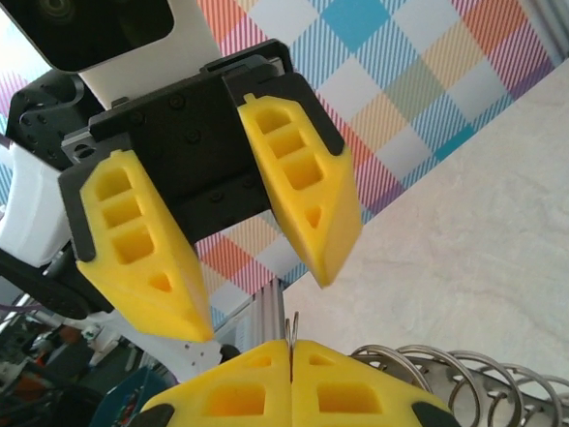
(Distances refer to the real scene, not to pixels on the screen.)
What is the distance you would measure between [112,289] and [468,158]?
0.680 m

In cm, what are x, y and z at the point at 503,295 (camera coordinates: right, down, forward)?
(26.3, 9.9, 45.2)

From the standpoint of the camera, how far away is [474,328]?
450mm

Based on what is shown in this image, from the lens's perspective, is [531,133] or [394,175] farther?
[394,175]

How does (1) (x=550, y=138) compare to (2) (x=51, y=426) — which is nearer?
(1) (x=550, y=138)

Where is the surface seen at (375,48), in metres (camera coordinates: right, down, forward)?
(0.162, -0.292, 0.675)

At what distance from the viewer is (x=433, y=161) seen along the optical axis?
78.4 cm

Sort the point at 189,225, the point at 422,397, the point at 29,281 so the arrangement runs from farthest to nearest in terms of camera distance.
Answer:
the point at 29,281 > the point at 189,225 > the point at 422,397

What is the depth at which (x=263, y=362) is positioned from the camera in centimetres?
8.0

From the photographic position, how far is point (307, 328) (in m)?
0.686

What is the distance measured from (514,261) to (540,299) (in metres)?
0.064

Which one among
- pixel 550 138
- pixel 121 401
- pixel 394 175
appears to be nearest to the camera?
pixel 550 138

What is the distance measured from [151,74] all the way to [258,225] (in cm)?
68.1

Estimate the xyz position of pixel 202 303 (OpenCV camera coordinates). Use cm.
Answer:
(-2.4, 2.7, 11.2)

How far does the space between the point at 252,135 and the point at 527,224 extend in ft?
1.618

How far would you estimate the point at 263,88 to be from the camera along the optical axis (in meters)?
0.135

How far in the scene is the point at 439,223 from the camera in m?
0.611

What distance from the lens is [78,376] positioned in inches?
141.17

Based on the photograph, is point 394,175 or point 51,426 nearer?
point 394,175

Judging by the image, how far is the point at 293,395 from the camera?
0.214ft

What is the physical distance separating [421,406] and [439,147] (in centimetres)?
78.6

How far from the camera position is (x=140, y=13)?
0.123 meters

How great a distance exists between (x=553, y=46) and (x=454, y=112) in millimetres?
195
